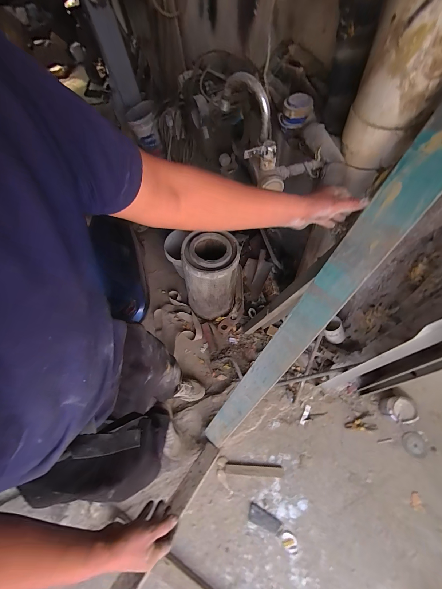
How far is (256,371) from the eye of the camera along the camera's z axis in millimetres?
872

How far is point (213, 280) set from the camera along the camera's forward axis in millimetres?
1160

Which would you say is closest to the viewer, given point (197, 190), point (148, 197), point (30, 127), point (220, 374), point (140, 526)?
point (30, 127)

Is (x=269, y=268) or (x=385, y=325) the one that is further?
(x=269, y=268)

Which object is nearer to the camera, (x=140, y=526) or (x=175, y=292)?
(x=140, y=526)

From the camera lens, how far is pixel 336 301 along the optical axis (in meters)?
0.643

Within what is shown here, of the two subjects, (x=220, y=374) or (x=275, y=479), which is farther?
(x=220, y=374)

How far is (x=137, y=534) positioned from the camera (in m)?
0.448

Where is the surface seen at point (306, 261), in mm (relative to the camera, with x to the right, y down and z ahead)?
(353, -137, 1017)

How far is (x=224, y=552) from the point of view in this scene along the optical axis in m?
1.013

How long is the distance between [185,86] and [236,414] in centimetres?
170.4

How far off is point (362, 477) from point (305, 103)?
145.2 cm

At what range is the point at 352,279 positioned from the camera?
596 millimetres

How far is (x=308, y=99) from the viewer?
682 mm

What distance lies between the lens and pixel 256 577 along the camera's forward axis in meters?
0.977

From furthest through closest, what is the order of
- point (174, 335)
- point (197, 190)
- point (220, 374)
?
point (174, 335)
point (220, 374)
point (197, 190)

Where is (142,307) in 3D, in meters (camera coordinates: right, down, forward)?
(-0.350, 0.056, 1.087)

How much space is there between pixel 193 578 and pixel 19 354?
1.311m

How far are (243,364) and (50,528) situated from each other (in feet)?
3.500

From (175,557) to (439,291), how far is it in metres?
1.412

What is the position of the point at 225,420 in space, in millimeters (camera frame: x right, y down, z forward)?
(18, 540, 1051)

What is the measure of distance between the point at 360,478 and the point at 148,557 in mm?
1035

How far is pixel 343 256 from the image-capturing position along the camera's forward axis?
59.9 centimetres
